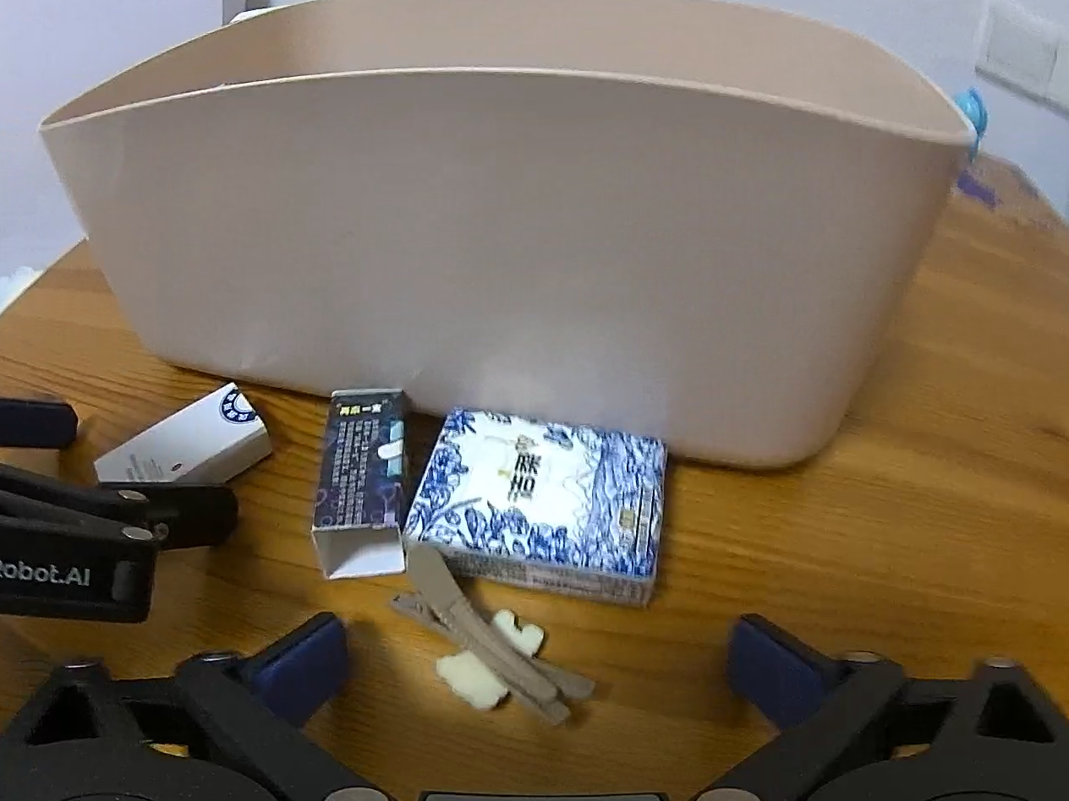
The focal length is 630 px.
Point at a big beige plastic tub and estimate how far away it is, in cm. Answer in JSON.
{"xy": [660, 215], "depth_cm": 12.2}
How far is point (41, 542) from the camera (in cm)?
8.8
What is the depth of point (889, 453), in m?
0.203
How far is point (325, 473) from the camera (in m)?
0.164
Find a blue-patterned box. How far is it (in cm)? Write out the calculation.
Pixel: (519, 501)
Edges: (420, 483), (660, 524)
Size in the image = sqrt((660 - 420)^2 + (524 - 483)^2) = 243 px
Actual size ≈ 6.3 cm
Depth = focal length * actual size / size in the image = 630 * 6.3 / 243 = 16.3 cm
